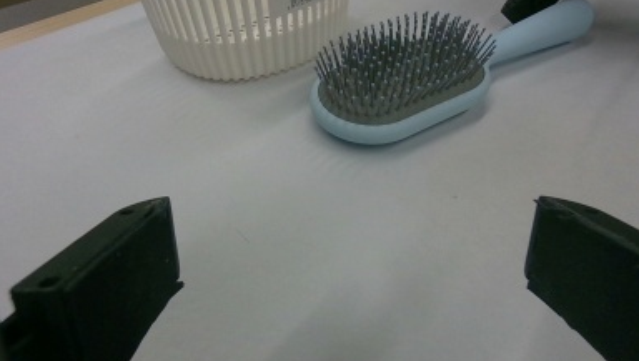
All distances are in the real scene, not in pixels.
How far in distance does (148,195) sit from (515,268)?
18.1 centimetres

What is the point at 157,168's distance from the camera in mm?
202

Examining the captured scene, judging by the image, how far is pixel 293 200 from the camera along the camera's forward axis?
0.185m

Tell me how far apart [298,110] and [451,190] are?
10.8 cm

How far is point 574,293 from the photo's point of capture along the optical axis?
75mm

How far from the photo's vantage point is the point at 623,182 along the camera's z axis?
7.46 inches

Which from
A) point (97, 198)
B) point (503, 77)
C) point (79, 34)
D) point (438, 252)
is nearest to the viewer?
point (438, 252)

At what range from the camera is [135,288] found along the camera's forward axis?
0.072 m

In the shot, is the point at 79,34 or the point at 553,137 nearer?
the point at 553,137

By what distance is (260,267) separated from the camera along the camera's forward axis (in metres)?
0.159

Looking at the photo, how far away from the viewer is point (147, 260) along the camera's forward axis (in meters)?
0.076

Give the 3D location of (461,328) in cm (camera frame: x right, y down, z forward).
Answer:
(5.5, 5.8, 13.9)

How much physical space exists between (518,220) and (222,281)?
0.465 feet

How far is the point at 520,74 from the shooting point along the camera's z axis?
261 millimetres

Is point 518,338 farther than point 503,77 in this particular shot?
No

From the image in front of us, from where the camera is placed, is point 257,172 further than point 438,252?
Yes

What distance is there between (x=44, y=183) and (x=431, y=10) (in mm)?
333

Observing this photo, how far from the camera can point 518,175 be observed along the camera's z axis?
0.637 ft

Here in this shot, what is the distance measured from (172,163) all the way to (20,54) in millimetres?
209

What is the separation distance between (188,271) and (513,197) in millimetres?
162

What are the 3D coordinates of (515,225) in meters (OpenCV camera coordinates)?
(0.094, 0.022, 0.172)

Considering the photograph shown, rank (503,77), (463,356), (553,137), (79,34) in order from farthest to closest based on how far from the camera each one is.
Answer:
(79,34) → (503,77) → (553,137) → (463,356)

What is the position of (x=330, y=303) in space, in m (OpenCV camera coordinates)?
(0.004, 0.051, 0.147)
